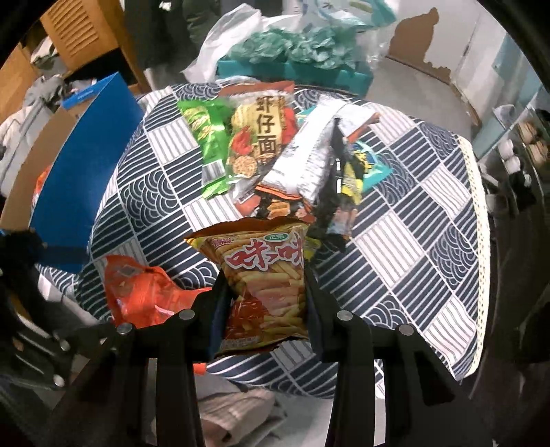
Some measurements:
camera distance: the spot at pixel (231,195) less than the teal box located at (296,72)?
yes
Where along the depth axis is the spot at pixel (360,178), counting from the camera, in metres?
approximately 0.206 m
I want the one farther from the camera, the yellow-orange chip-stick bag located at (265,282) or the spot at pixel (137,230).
the spot at pixel (137,230)
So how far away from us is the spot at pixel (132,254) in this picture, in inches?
approximately 8.8 in
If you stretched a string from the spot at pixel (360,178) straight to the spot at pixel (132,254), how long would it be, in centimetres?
approximately 28.1 cm
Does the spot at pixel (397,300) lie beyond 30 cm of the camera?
no
